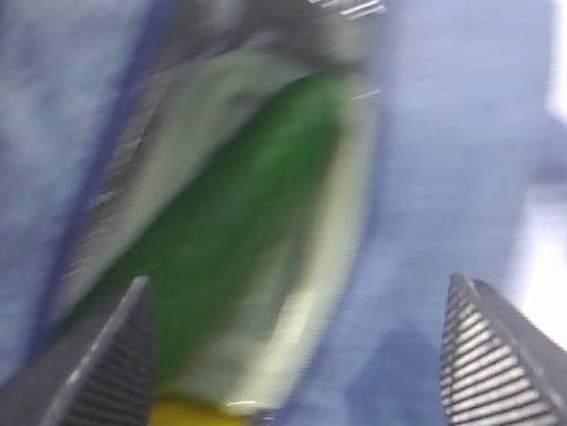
How long would a straight line from the point at <502, 369> to the point at <566, 387> be (centimeters)?
1.0 centimeters
How long would a straight line from the point at <98, 327> to the point at <36, 421> be (centimeters)?
2.3 centimeters
How long would a straight line from the point at <462, 321> to the point at <491, 322> be (centimeters)?
0.9 centimeters
Compared with the point at <36, 421>, is the point at <462, 321> closer to the camera? Yes or no?
no
Depth to the point at <491, 322>, please. Measure in centimeters.
9.9 centimeters
From the camera, how far is the point at <502, 369> (centimeters)?
9.3 centimeters
